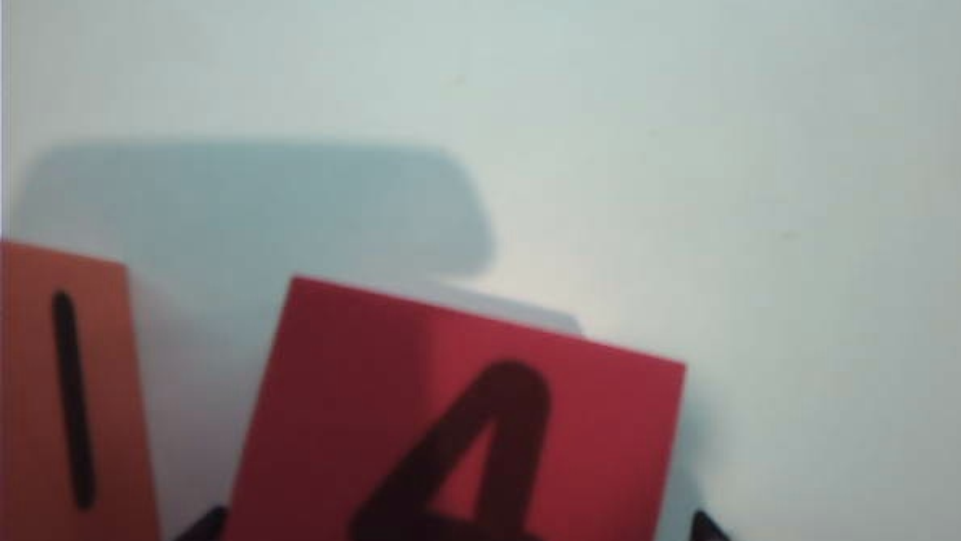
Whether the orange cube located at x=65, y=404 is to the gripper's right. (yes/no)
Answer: no
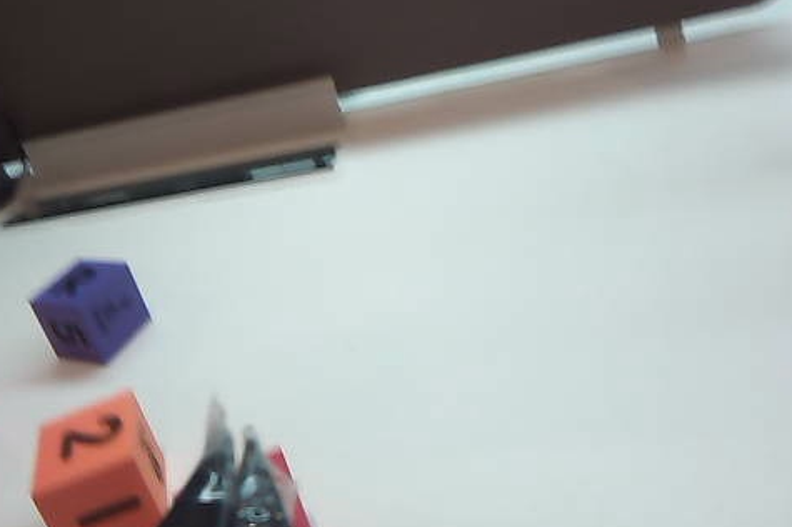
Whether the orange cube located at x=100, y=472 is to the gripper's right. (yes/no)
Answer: no
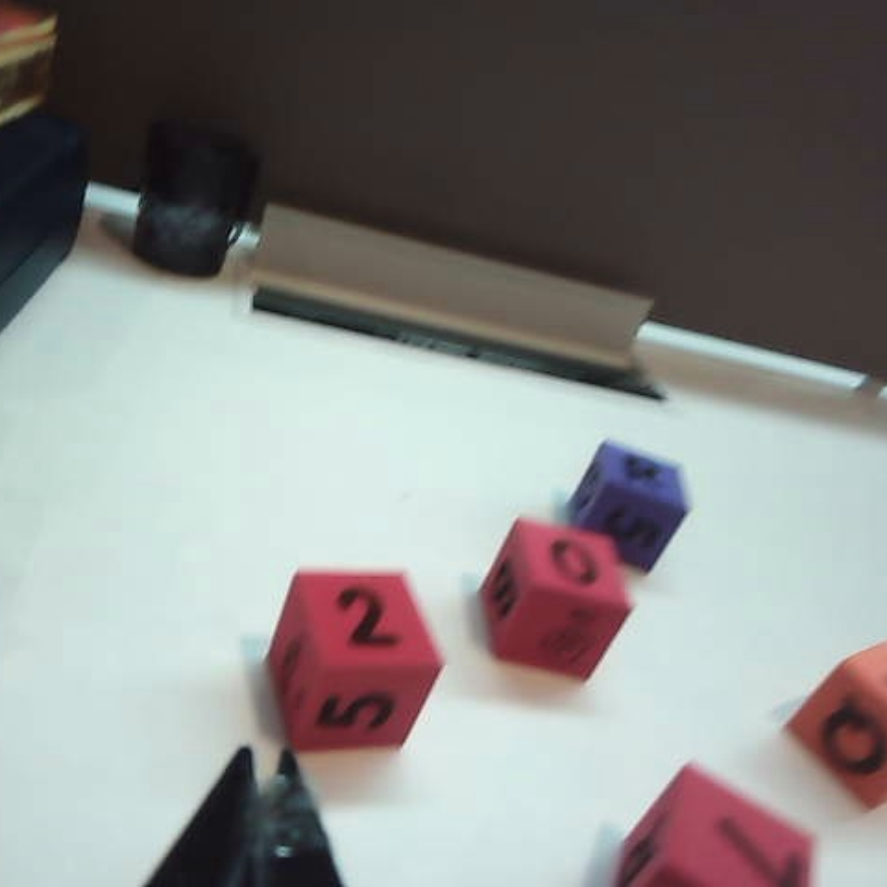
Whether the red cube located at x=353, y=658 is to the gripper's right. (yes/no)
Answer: yes
